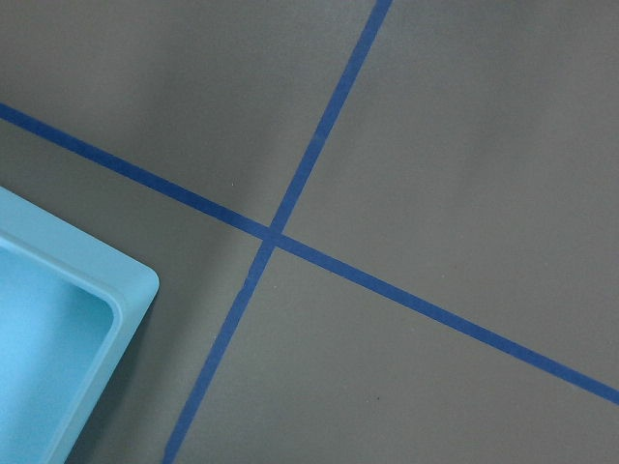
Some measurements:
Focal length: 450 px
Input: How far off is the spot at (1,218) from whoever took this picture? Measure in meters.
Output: 0.256 m
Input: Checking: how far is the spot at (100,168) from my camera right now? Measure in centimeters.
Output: 32.5 cm
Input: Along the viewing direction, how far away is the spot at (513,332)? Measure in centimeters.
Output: 34.4 cm
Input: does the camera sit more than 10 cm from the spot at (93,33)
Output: yes
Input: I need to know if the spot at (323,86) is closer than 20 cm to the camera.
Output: no
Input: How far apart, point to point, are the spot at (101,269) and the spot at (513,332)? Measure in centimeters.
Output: 29.6 cm
